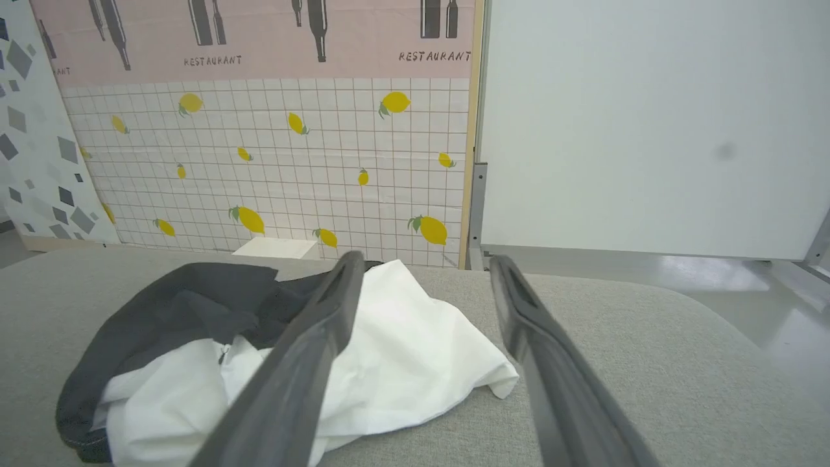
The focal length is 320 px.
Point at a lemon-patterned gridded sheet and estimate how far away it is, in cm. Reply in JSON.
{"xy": [318, 159], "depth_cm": 92.1}
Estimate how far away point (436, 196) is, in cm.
91.4
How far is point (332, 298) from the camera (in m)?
0.088
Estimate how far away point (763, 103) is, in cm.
84.7
